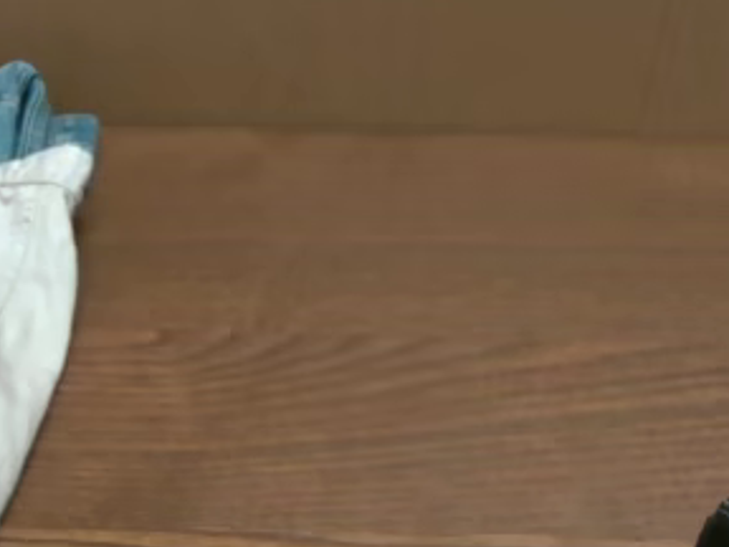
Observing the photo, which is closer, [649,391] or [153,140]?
[649,391]

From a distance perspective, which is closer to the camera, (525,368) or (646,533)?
(646,533)

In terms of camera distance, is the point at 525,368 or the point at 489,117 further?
the point at 489,117

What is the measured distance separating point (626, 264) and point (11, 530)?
1.132 ft

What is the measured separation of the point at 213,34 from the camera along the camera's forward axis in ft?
1.924

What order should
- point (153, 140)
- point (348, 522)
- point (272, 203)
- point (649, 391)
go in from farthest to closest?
point (153, 140) → point (272, 203) → point (649, 391) → point (348, 522)

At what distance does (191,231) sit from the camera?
491mm

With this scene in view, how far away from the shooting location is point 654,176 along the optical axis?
572 millimetres

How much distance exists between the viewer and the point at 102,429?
1.144 feet

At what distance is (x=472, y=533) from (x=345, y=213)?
0.248 metres

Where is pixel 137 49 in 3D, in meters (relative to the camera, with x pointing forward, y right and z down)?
(0.593, -0.168, -0.166)

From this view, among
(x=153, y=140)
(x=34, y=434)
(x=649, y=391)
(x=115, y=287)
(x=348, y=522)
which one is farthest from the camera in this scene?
(x=153, y=140)

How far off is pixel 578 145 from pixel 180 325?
0.342m

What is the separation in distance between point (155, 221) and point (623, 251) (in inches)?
11.04

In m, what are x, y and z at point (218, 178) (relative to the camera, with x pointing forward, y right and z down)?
(0.550, -0.099, -0.065)

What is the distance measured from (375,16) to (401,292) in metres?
0.235

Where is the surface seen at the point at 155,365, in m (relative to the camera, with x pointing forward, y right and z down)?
(0.386, -0.099, 0.043)

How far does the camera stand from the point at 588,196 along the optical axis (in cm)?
54.5

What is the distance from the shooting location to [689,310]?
0.442 m

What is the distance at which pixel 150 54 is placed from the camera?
0.595 meters

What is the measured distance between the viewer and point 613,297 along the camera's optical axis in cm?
44.9

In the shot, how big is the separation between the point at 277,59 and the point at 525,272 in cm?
25.5

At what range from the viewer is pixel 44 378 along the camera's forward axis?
361 mm
